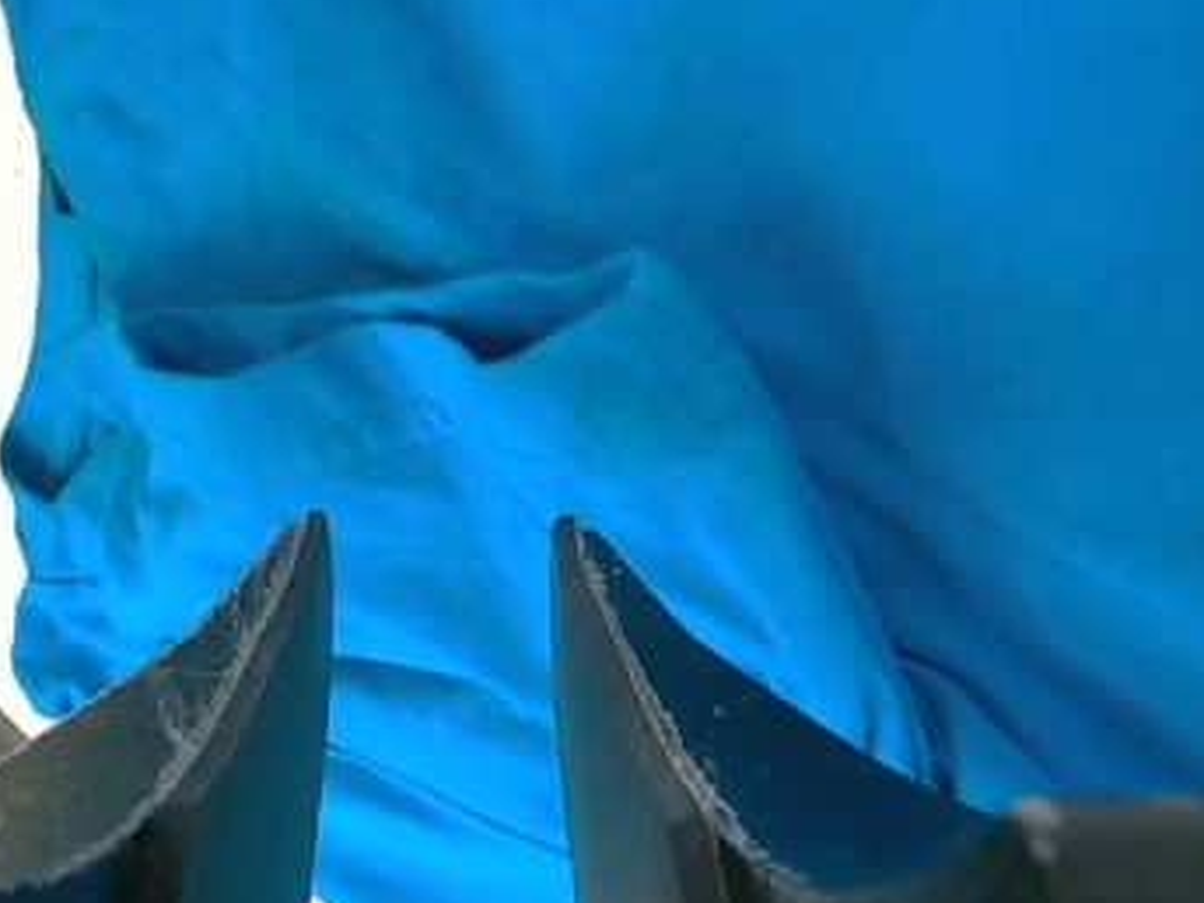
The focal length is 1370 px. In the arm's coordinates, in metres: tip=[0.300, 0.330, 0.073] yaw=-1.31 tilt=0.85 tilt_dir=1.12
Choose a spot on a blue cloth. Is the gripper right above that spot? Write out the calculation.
Blue cloth: at (1027, 267)
Where the gripper would land: (614, 461)
Error right in the image ≈ 0.040 m
Error up in the image ≈ 0.027 m
Image right, in the arm's axes = (cos(yaw), sin(yaw)) = (cos(-1.31), sin(-1.31)) = (0.258, -0.966)
Image up, in the arm's axes = (-sin(yaw), cos(yaw)) = (0.966, 0.258)
Move = error right · image right + error up · image up = 0.040 · (0.258, -0.966) + 0.027 · (0.966, 0.258) = (0.036, -0.032) m
New position = tip + move = (0.300, 0.330) + (0.036, -0.032) = (0.336, 0.298) m
Distance to move = √(0.036² + (-0.032)²) = 0.048 m
Lined up (within 0.02 m)? 0.048 ≥ 0.02, so no
